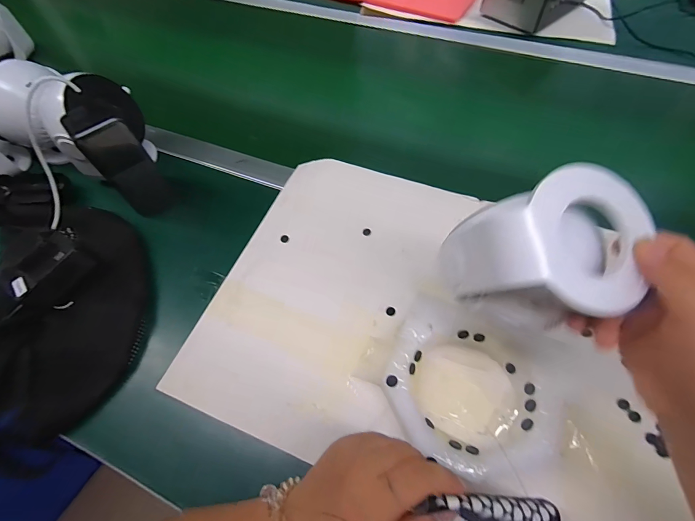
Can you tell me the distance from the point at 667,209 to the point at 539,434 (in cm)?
98.4

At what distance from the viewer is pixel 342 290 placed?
39.4 cm

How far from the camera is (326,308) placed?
38.3 cm

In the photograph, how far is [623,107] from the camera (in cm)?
99.8

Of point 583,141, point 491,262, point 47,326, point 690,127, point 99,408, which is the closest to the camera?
point 491,262

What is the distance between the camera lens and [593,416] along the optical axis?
1.023 feet

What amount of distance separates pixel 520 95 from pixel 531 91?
32 mm

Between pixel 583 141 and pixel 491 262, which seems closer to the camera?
pixel 491 262

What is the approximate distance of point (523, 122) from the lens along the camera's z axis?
1.214 metres

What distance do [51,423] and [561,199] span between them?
48.7cm

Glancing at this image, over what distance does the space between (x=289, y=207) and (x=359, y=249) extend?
0.359 ft

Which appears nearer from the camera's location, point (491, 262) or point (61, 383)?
point (491, 262)

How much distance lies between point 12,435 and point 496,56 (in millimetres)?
1428

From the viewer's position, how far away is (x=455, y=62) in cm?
118.1

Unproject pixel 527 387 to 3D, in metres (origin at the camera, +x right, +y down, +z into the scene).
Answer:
(0.158, 0.111, 0.304)

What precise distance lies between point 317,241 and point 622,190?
301 millimetres

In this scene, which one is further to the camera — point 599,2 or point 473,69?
point 473,69

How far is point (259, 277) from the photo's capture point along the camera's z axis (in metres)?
0.401

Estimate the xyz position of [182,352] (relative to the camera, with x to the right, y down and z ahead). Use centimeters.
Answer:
(-17.3, 9.7, 36.4)

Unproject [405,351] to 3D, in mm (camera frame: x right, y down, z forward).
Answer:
(53, 84, 318)

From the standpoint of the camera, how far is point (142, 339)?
0.377m

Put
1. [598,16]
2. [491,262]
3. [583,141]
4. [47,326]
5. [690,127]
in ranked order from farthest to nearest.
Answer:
1. [583,141]
2. [690,127]
3. [598,16]
4. [47,326]
5. [491,262]

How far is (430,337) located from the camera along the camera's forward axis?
12.74 inches
